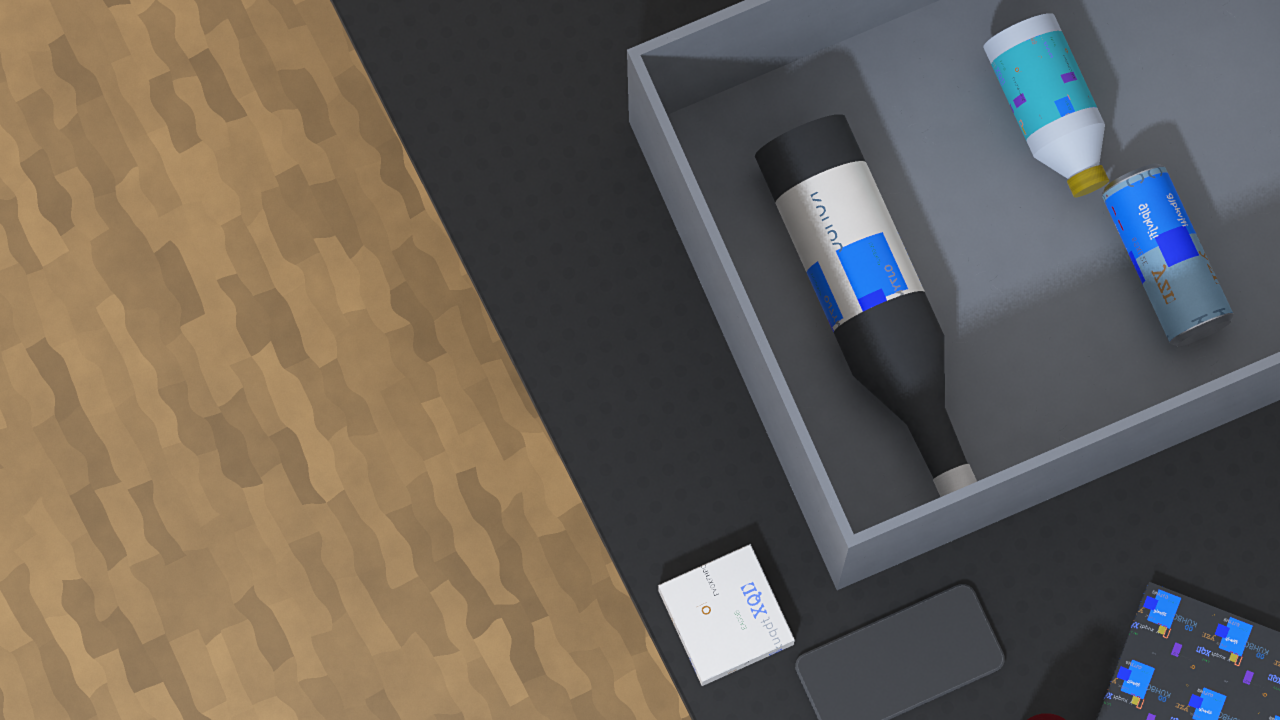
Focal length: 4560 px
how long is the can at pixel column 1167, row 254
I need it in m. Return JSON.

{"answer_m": 0.14}

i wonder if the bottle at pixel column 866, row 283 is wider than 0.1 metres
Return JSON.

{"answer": false}

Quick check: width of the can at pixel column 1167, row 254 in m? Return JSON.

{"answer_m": 0.05}

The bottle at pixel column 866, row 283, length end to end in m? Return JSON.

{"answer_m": 0.30}

